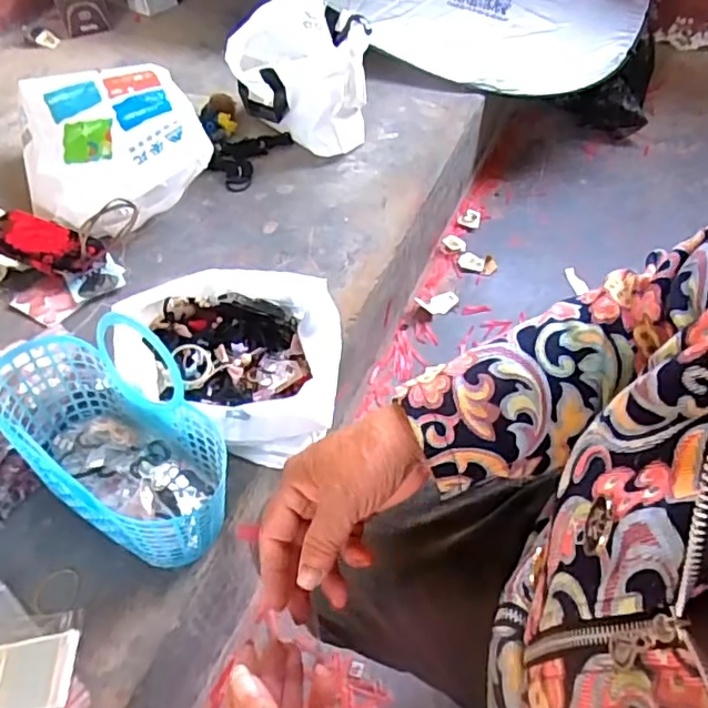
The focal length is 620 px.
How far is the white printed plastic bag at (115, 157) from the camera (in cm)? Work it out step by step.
Opposite edges: (22, 146), (212, 146)
Physical size: about 32.9 cm
Apparent size = 212 - 22 = 190 px
Distance from the camera = focal length * physical size / apparent size = 620 * 32.9 / 190 = 107.4 cm
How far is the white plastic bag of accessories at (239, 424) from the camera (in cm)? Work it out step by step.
Opposite edges: (113, 359), (341, 359)
Physical size: about 28.1 cm
Apparent size = 341 - 113 = 228 px
Distance from the camera = focal length * physical size / apparent size = 620 * 28.1 / 228 = 76.4 cm
